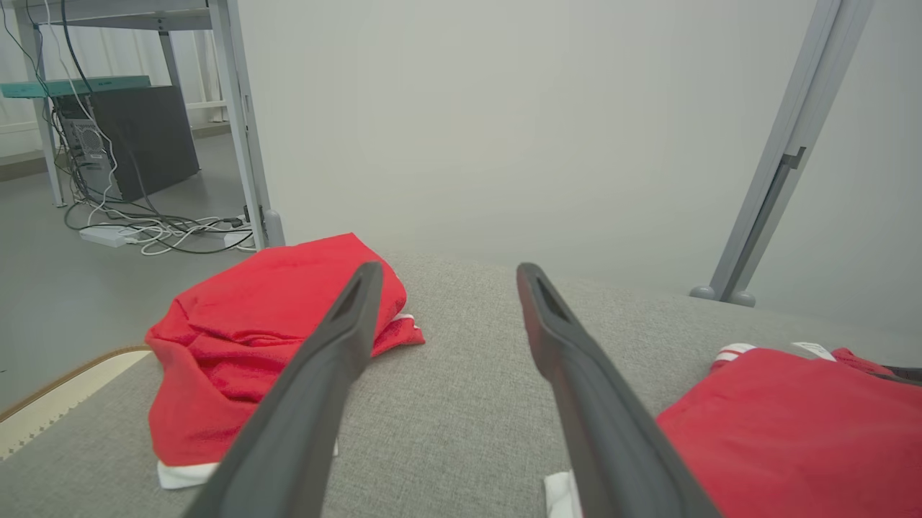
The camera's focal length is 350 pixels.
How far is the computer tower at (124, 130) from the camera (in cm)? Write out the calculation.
Physical size ≈ 43.3 cm
Edge pixels: (115, 90), (141, 198)
Apparent size = √((141 - 115)² + (198 - 90)²) = 111 px
Depth = focal length × physical size / apparent size = 350 × 43.3 / 111 = 136.5 cm
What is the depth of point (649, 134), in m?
0.561
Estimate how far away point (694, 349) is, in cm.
29.0
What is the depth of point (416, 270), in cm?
40.5
